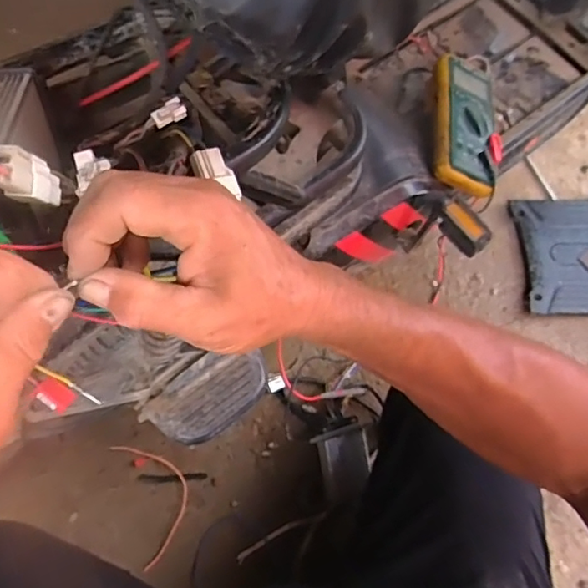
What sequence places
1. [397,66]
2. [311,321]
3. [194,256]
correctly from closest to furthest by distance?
[194,256]
[311,321]
[397,66]

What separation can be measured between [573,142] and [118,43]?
95.6 centimetres

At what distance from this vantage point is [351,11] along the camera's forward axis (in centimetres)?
25.9

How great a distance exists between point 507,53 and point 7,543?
0.95 metres

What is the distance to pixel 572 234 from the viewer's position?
0.99 metres

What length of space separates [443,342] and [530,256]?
76.2 cm

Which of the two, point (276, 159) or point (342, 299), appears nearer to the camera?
point (342, 299)

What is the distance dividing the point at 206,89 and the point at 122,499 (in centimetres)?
66.0

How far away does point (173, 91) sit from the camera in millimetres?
419

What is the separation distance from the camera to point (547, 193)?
1034mm

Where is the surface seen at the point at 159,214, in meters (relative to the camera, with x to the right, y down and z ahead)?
(-0.059, -0.035, 0.241)

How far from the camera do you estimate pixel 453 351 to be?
30.8 centimetres

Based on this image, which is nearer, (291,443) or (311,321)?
(311,321)

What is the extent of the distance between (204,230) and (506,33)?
31.83 inches

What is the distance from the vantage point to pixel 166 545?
796 mm

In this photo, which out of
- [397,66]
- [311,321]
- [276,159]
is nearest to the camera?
[311,321]

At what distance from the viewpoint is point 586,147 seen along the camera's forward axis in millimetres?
1065

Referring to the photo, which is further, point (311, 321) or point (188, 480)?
point (188, 480)

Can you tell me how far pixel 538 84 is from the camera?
80.4 centimetres

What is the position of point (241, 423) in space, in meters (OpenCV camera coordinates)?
(-0.083, 0.206, 0.865)

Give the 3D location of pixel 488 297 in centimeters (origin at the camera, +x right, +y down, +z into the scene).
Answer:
(34.2, 0.7, 95.6)

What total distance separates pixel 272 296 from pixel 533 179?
93.2 cm

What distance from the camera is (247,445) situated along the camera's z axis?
33.52 inches
